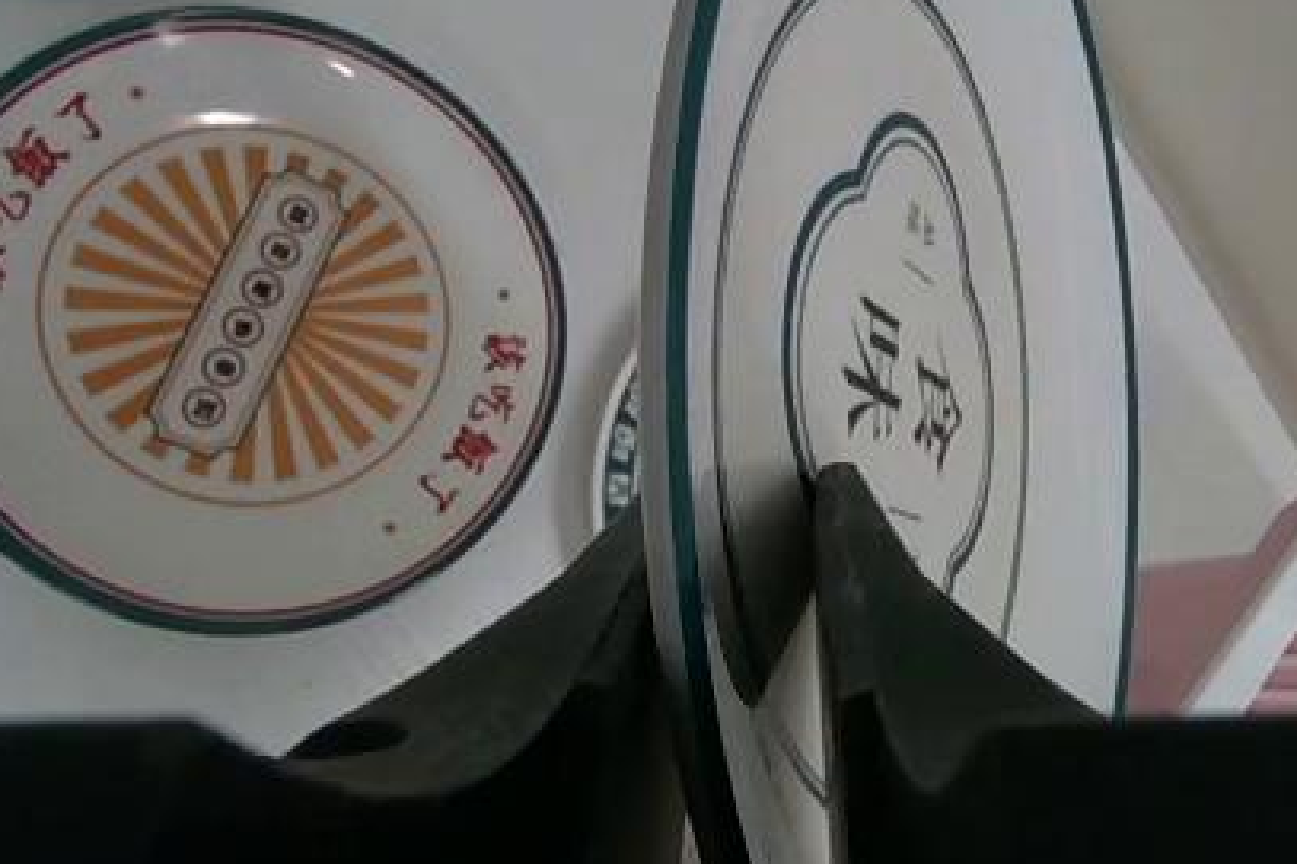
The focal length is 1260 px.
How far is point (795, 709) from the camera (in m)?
0.124
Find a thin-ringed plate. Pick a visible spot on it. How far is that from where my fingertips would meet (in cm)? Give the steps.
Where the fingertips would meet: pixel (758, 494), depth ≈ 14.9 cm
Thin-ringed plate: pixel (227, 288), depth ≈ 35.9 cm
Forward = object depth - fingertip depth = 35.9 - 14.9 = 21.0 cm
Right of the fingertips ≈ -16.0 cm
Down from the fingertips ≈ -3.1 cm
Distance = √(forward² + right² + down²) = √(21.0² + (-16.0)² + (-3.1)²) = 26.6 cm
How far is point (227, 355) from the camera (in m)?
0.356
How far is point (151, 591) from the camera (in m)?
0.335
